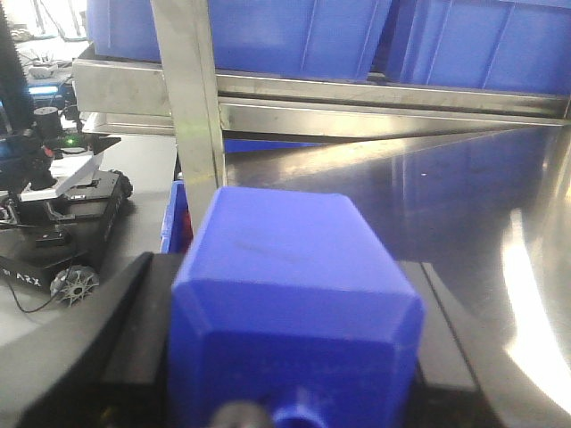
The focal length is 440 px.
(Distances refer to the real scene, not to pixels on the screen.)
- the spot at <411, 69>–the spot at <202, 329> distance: 70 cm
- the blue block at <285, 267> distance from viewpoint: 8 cm
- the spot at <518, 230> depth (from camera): 46 cm
